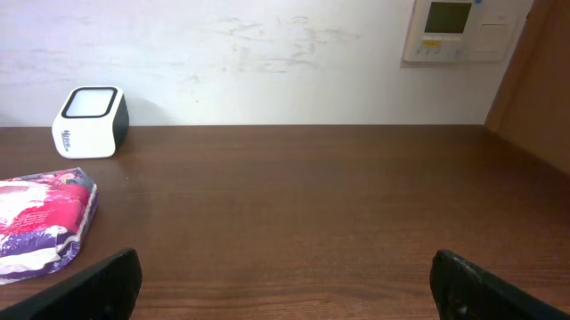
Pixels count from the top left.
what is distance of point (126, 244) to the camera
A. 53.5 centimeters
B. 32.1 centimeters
B

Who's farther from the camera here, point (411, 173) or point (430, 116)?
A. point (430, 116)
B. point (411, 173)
A

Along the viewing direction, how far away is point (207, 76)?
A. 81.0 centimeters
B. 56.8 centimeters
B

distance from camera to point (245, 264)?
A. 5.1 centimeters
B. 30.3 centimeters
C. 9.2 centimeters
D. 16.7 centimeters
B

